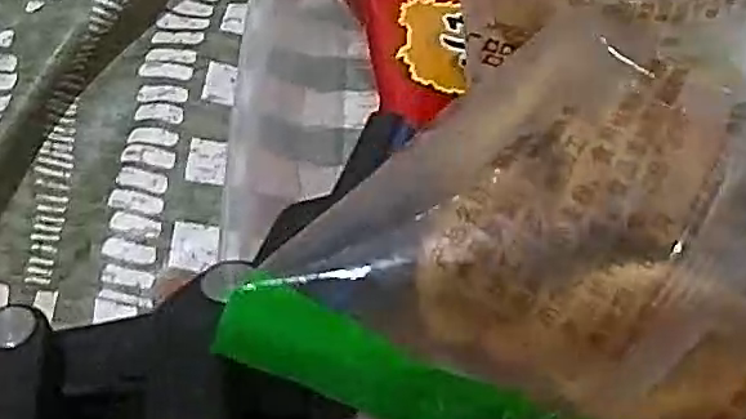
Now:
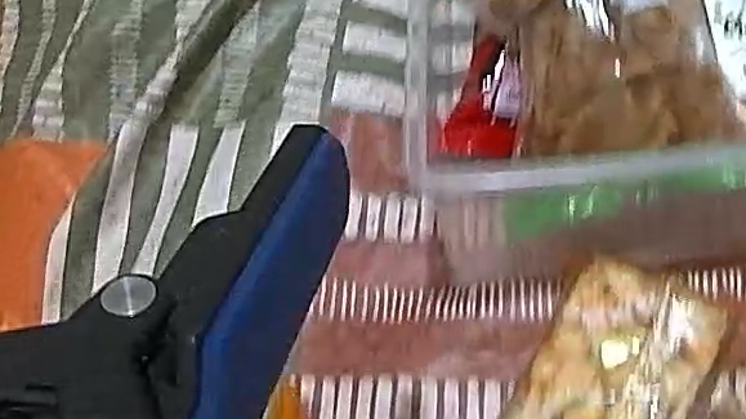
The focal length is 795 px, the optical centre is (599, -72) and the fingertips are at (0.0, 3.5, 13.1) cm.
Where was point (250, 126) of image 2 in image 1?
[64, 300]
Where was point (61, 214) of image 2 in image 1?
out of view
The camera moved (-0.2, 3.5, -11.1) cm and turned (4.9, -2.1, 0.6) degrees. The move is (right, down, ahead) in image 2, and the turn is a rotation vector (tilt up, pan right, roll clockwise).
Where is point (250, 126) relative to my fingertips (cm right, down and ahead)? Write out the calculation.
In image 1: (64, 300)
Lens distortion: too large to triangulate
Depth ≈ 25.6 cm
Right of the camera ≈ -12.4 cm
Down from the camera ≈ 7.0 cm
From the fingertips = (right, down, depth) - fingertips = (-12.4, 7.0, 25.6) - (0.0, 3.5, 13.1) = (-12.4, 3.5, 12.5) cm
Between the fingers? no
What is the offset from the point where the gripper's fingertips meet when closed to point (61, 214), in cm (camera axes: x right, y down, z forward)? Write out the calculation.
In image 1: out of view, so can't triangulate
Depth ≈ 22.2 cm
Right of the camera ≈ -19.2 cm
Down from the camera ≈ 10.2 cm
From the fingertips = (right, down, depth) - fingertips = (-19.2, 10.2, 22.2) - (0.0, 3.5, 13.1) = (-19.2, 6.7, 9.1) cm
Between the fingers? no
